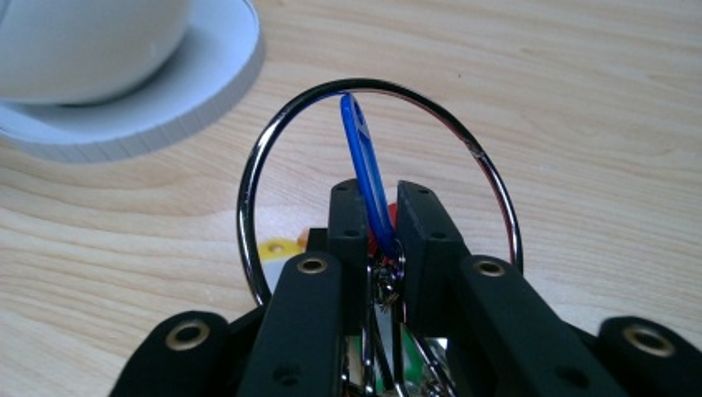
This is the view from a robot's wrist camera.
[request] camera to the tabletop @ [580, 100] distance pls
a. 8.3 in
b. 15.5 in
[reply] a
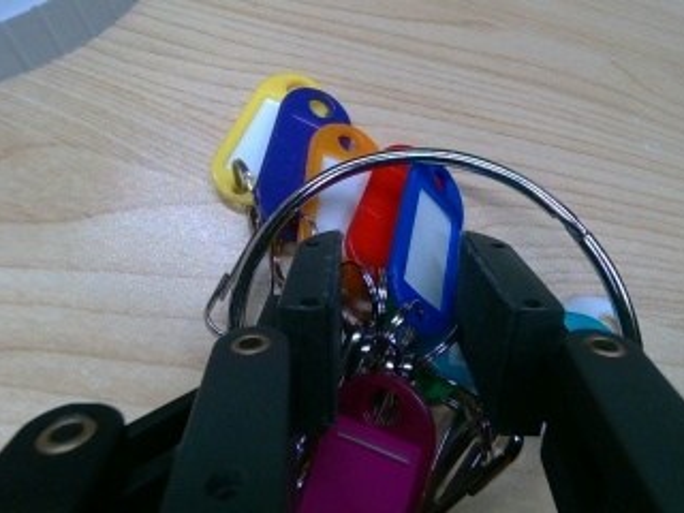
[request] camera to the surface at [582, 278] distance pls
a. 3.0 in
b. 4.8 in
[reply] b
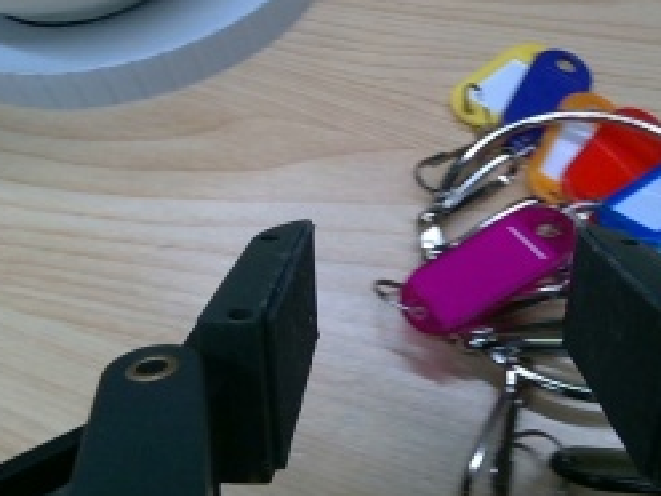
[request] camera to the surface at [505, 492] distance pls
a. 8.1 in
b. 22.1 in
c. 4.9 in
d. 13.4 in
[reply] c
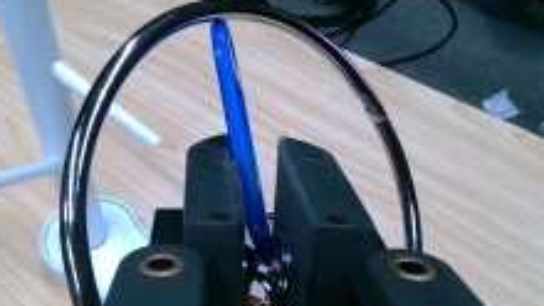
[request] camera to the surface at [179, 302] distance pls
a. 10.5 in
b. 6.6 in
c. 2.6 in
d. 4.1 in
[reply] c
